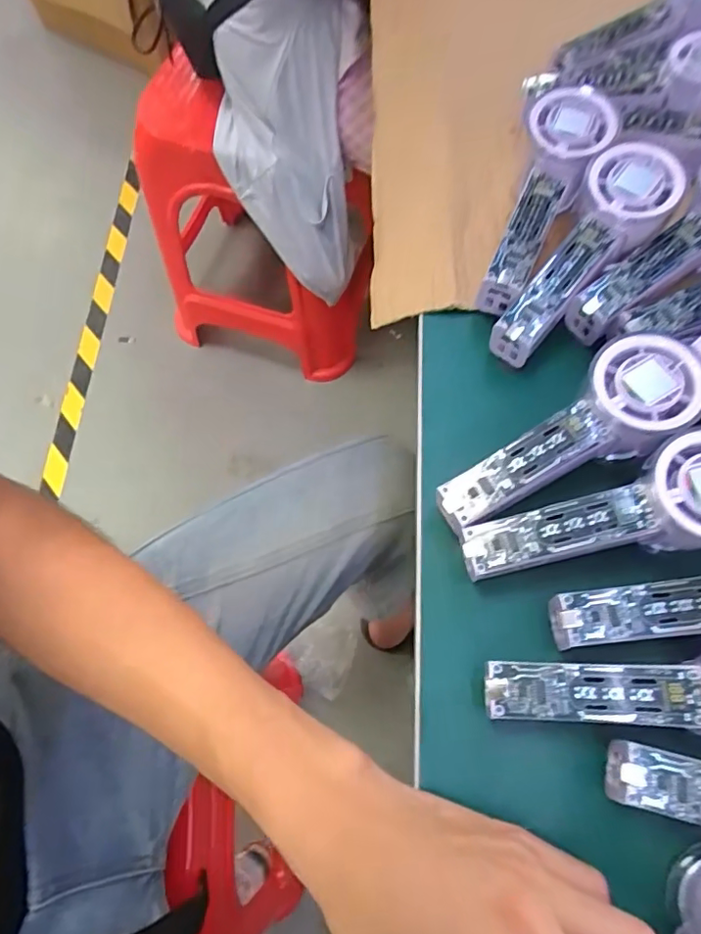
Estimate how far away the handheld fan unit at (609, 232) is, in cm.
35.0
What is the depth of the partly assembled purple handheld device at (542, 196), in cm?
36.1
